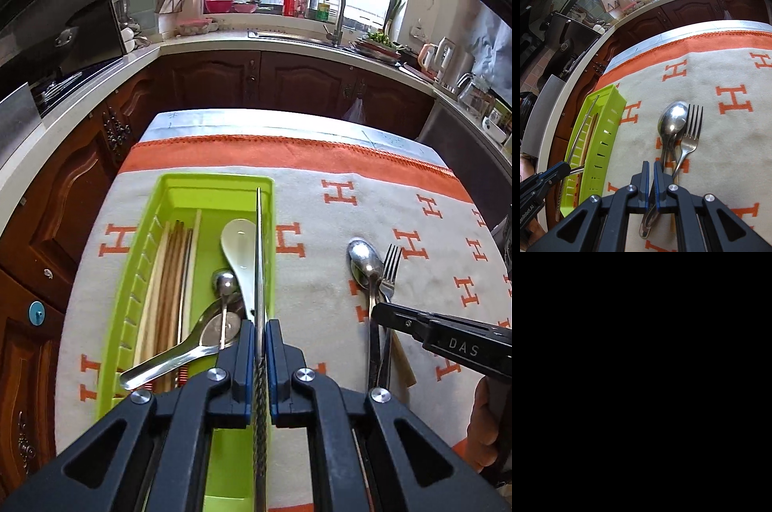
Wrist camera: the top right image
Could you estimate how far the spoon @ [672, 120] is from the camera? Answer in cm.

14.8 cm

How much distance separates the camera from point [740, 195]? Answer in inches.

3.0 in

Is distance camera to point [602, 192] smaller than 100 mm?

No

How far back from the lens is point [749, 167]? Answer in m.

0.082 m

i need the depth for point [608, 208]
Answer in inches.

2.3 in

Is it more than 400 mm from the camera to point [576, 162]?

No

